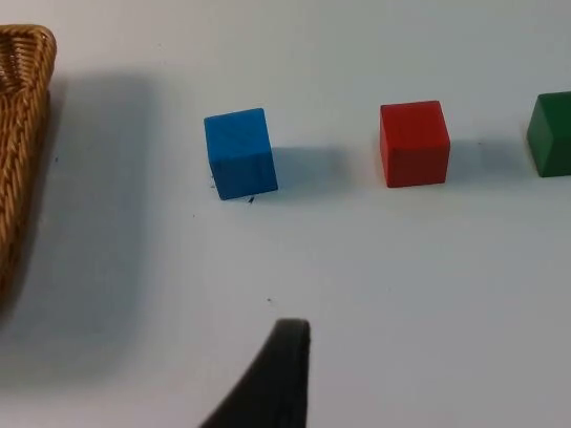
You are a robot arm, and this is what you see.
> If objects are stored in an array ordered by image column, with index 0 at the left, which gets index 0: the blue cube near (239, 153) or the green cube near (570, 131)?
The blue cube
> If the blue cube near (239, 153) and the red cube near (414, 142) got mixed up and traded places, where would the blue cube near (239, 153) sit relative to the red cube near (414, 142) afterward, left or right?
Right
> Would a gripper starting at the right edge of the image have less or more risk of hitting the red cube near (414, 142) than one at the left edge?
More
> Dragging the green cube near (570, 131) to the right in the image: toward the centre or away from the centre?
Away from the centre
